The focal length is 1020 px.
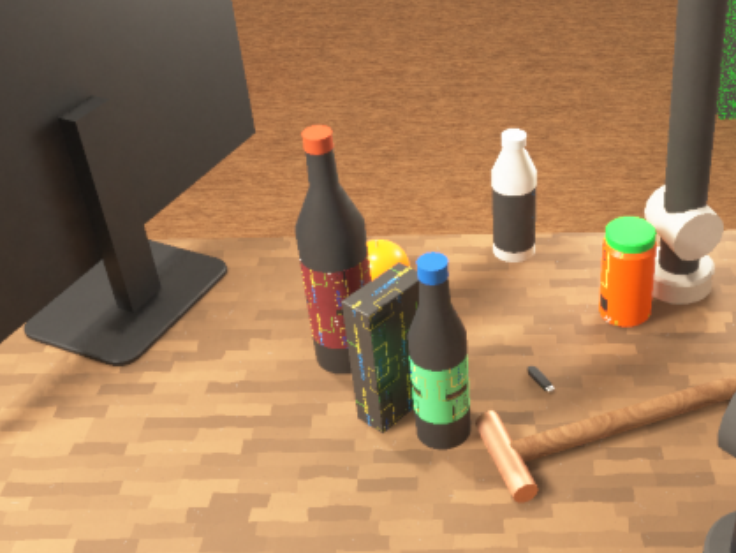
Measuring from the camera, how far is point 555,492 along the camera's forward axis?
1035 millimetres

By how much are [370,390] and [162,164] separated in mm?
448

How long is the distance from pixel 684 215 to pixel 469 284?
293mm

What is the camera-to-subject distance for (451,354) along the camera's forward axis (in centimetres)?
101.8

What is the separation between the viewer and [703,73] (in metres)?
1.069

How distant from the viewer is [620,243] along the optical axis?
115.1cm

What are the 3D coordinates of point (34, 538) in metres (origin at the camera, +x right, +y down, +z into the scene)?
(-0.328, 0.260, 1.065)

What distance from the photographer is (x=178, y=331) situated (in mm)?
1299

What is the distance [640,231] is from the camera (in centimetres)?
116.4

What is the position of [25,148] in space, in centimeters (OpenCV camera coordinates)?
(-36.0, -13.6, 114.3)

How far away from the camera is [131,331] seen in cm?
129.2

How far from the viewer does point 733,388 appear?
109.5 cm
